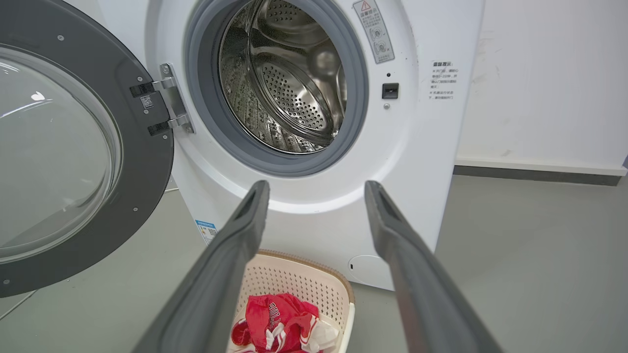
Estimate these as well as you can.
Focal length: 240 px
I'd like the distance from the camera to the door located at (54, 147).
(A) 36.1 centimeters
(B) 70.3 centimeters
A
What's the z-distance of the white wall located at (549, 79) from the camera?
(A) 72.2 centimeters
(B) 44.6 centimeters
A
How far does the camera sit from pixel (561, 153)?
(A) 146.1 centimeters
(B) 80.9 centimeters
B
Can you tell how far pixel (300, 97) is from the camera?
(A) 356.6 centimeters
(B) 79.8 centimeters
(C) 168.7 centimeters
B
